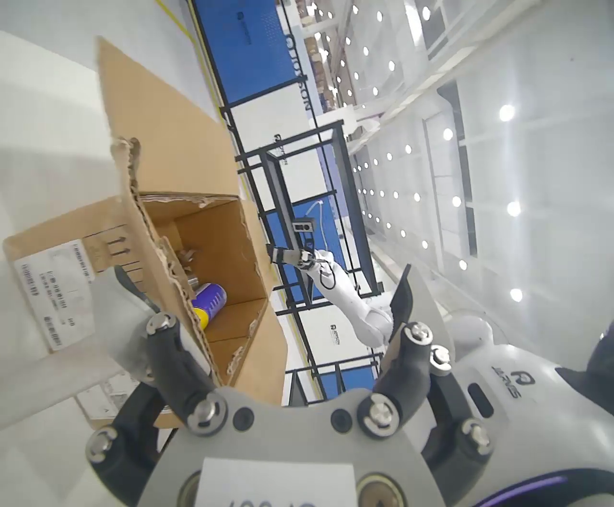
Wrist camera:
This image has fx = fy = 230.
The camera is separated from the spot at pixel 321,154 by 2.96 m.
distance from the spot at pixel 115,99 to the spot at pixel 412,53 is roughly 5.97 m
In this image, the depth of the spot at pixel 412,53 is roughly 4.11 m.
